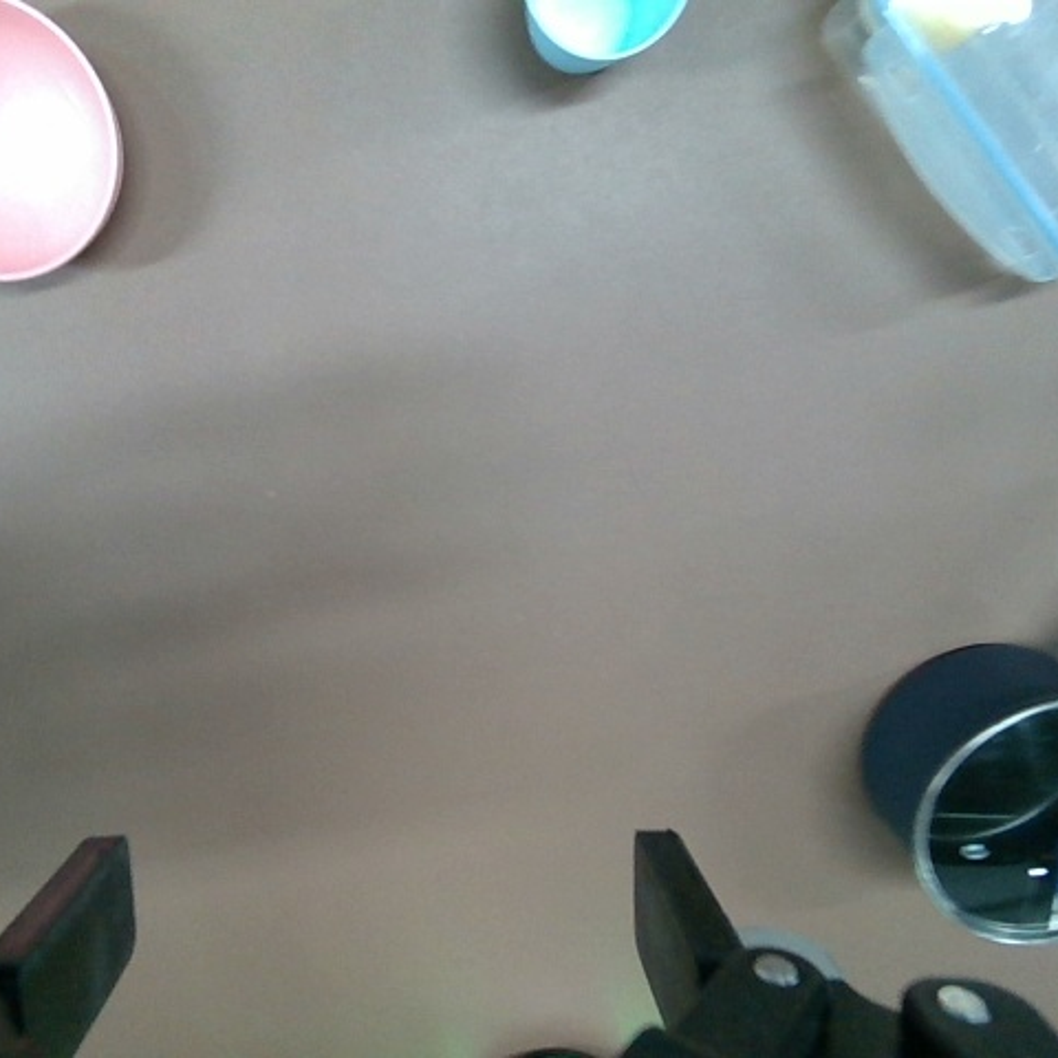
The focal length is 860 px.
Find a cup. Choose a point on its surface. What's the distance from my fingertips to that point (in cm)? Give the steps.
Where the fingertips would meet: pixel (388, 842), depth ≈ 16.4 cm
Cup: pixel (578, 34), depth ≈ 45.3 cm
Ahead = object depth - fingertip depth = 45.3 - 16.4 = 28.9 cm
Right of the fingertips ≈ 8.3 cm
Down from the fingertips ≈ -32.7 cm
Straight-line distance = √(ahead² + right² + down²) = √(28.9² + 8.3² + (-32.7)²) = 44.4 cm
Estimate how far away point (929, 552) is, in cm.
54.5
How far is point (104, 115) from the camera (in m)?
0.442
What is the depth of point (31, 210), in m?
0.481
